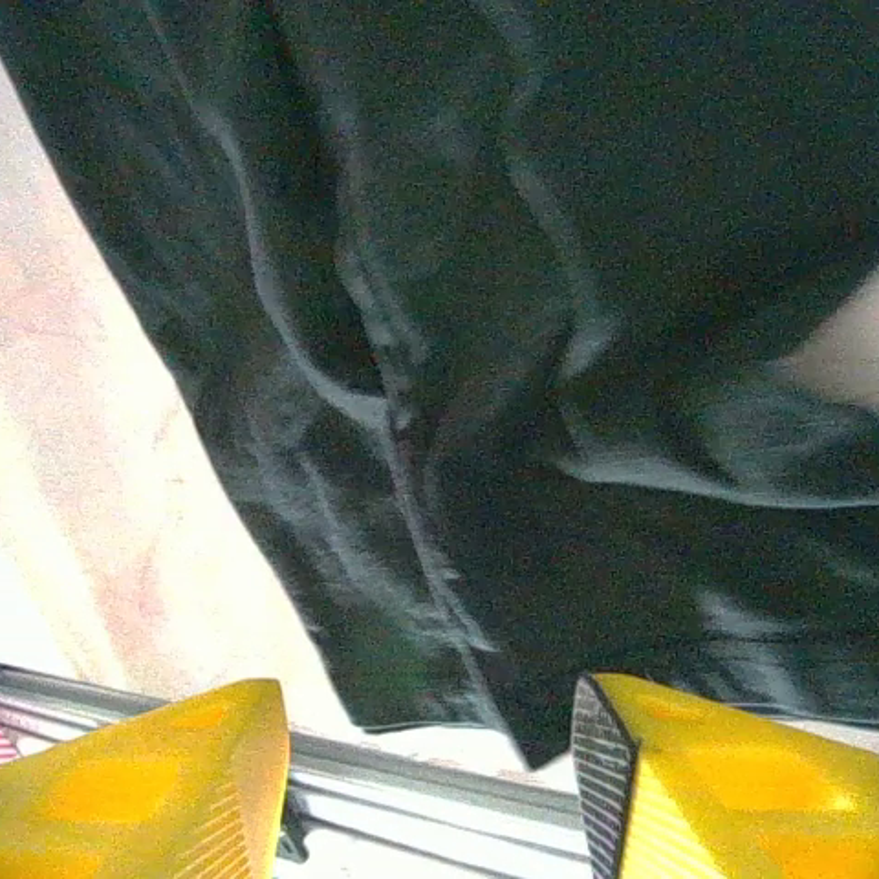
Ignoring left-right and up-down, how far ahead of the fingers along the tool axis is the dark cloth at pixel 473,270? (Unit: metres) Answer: 0.117 metres
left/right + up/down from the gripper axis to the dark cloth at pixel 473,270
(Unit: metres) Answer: 0.012 metres right and 0.031 metres up
